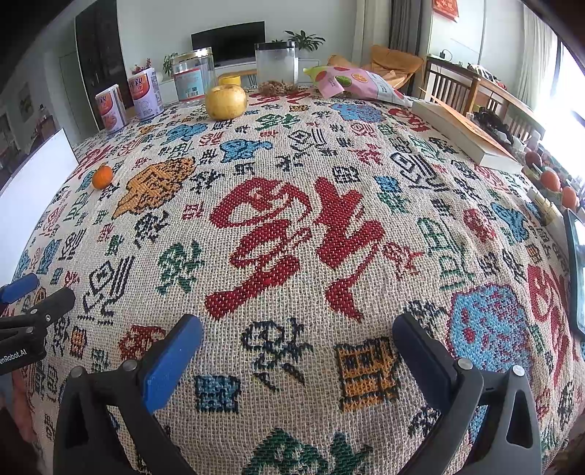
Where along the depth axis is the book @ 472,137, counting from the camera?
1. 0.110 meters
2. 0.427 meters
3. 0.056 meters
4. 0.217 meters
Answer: 4.
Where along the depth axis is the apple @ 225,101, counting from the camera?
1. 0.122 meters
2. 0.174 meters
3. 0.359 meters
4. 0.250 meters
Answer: 4.
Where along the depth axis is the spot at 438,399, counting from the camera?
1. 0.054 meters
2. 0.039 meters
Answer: 1.
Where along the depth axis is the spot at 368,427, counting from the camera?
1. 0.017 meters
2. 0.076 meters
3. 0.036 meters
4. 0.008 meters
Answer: 2.
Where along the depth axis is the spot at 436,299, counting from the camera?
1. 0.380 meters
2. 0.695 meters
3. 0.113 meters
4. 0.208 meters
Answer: 3.
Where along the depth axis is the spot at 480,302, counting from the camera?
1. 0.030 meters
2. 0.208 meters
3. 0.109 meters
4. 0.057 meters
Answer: 3.
